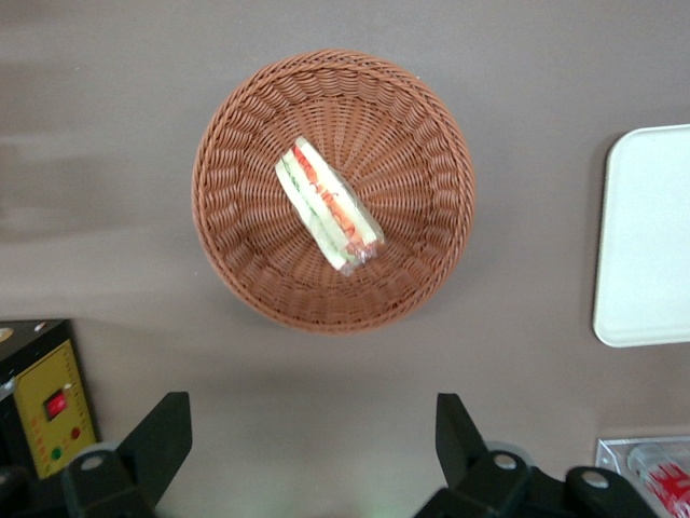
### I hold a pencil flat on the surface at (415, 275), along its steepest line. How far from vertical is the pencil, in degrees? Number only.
32

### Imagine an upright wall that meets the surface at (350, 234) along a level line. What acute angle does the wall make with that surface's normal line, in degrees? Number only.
32

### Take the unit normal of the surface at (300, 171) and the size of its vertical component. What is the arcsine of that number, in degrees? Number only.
47

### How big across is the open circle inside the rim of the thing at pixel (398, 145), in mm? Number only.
273

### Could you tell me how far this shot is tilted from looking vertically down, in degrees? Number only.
16

